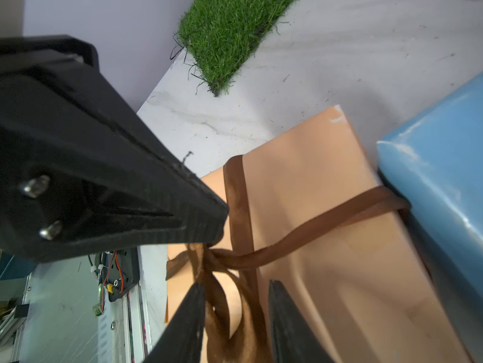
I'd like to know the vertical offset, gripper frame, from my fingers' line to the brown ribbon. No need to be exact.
Down: 3 cm
